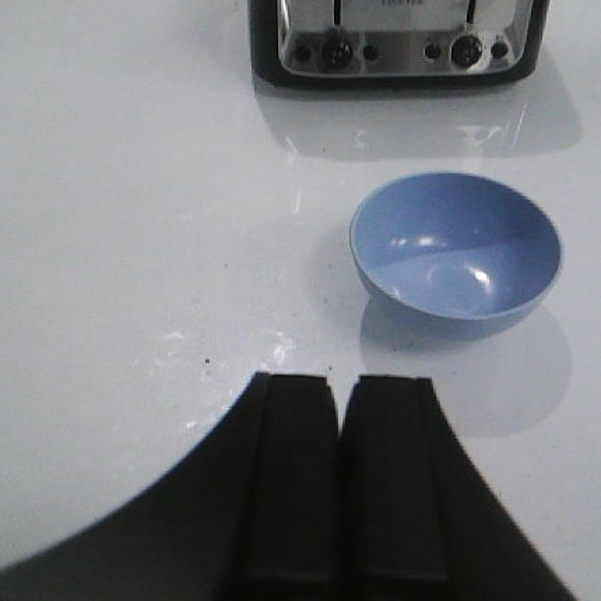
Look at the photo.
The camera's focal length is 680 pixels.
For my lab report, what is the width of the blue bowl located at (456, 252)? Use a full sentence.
Side to side, the width of the blue bowl located at (456, 252) is about 13.1 cm.
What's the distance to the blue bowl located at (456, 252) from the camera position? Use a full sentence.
From the lens, the blue bowl located at (456, 252) is about 49.6 cm away.
